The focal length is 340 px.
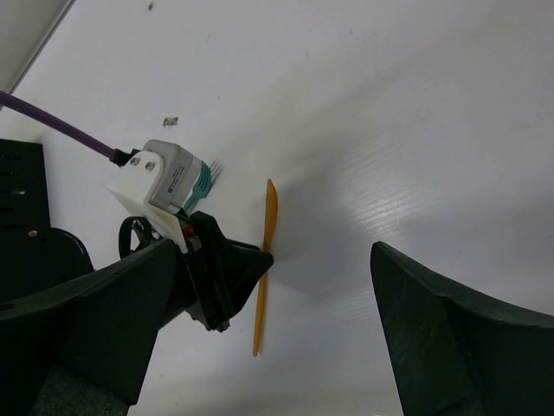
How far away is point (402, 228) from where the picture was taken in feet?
0.937

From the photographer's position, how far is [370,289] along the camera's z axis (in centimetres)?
30.1

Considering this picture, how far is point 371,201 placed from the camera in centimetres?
30.0

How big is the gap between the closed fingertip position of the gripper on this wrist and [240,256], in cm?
15.2

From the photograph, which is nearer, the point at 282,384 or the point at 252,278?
the point at 252,278

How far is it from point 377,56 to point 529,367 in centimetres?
29.0

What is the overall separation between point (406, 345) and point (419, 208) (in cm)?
19.3

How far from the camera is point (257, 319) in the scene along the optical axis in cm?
36.6

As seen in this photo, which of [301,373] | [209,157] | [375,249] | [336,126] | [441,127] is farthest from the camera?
[209,157]

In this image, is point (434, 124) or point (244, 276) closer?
point (434, 124)

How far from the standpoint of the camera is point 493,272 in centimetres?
25.1

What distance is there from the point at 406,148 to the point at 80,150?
52.5cm

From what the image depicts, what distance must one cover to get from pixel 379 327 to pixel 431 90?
0.204 metres

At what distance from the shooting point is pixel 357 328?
308mm

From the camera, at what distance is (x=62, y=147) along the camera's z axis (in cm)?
59.2

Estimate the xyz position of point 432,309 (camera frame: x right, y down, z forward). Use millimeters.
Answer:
(38, 27, 86)

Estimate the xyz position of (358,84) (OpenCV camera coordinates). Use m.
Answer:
(0.067, -0.109, 0.305)

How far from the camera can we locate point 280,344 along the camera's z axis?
353 mm

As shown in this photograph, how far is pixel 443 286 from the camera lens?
0.092 metres

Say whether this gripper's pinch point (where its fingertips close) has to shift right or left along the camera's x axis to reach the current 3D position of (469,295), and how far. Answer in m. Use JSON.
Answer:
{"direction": "right", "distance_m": 0.053}

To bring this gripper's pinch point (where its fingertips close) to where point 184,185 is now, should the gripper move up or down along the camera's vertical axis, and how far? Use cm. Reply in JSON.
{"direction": "up", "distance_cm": 3.3}

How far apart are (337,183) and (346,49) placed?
0.402 ft

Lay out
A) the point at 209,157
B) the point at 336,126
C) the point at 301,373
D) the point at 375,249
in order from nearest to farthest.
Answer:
the point at 375,249 → the point at 336,126 → the point at 301,373 → the point at 209,157

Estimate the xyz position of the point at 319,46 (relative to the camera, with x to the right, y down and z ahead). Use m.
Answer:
(0.034, -0.153, 0.325)

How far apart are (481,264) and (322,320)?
0.149m

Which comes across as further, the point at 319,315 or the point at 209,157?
the point at 209,157

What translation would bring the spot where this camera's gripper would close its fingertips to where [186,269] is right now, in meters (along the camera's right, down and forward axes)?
(-0.066, 0.028, 0.099)
